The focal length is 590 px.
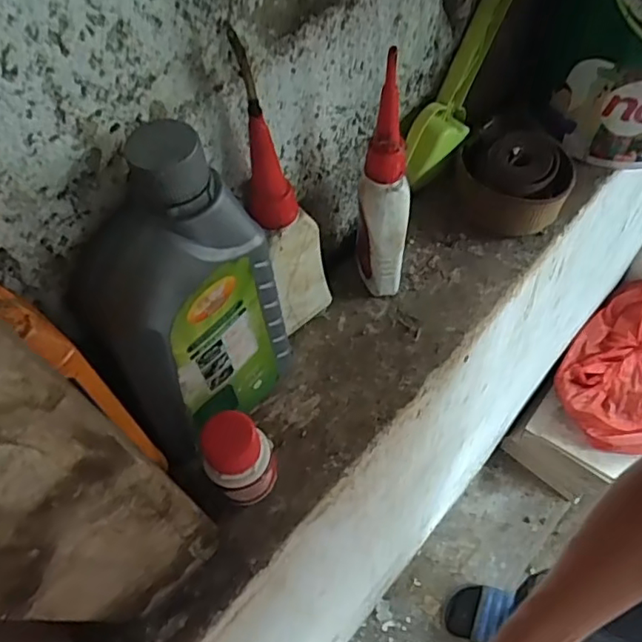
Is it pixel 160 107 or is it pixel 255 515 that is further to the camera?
pixel 255 515

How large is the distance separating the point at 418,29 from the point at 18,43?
28.5cm

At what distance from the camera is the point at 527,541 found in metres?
1.242

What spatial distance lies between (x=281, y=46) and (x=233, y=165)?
0.232 feet

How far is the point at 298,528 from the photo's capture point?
0.381 m

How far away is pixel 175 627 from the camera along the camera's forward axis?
350mm

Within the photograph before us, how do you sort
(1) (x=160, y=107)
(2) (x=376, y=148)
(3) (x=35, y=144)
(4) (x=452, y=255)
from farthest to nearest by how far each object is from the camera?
(4) (x=452, y=255)
(2) (x=376, y=148)
(1) (x=160, y=107)
(3) (x=35, y=144)

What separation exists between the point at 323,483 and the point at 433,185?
280 mm

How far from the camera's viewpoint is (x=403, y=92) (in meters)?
0.462

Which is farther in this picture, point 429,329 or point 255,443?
point 429,329

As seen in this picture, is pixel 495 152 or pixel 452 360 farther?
pixel 495 152

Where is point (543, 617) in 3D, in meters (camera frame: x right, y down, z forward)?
(0.168, 0.224, 0.424)

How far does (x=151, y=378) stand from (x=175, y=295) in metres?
0.056

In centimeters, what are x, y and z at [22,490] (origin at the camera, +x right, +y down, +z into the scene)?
(-7.8, 4.5, 15.8)

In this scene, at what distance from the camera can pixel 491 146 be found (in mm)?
514

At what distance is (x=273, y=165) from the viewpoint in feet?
1.147

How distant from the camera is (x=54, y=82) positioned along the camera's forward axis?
0.247m

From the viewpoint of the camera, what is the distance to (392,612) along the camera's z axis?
1158 millimetres

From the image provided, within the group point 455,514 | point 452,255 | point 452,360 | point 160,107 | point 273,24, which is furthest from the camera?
point 455,514

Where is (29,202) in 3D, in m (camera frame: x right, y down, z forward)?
(-0.128, -0.052, 0.272)

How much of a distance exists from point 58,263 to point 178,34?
12.4cm

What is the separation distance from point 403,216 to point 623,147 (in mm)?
257

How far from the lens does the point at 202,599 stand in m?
0.359
